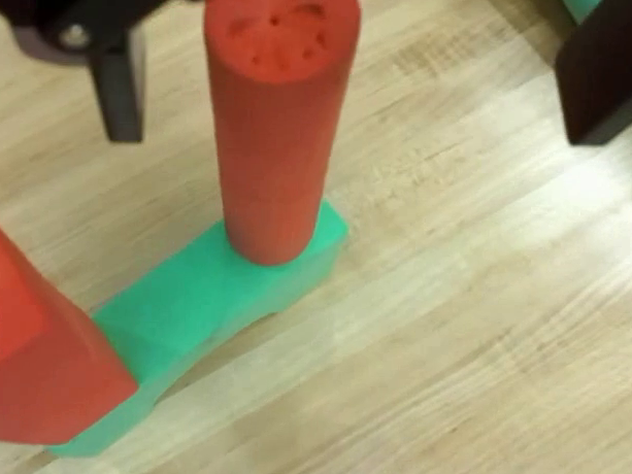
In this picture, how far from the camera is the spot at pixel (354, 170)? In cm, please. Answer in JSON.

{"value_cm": 28.5}

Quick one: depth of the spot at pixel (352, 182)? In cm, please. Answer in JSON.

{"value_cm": 28.3}

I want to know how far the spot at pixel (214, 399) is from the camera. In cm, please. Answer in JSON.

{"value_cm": 25.6}

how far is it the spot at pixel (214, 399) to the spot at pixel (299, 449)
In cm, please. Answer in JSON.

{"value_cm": 3.2}

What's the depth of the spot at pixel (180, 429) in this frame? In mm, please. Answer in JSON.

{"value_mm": 252}

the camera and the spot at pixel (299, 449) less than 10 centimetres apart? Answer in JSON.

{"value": false}

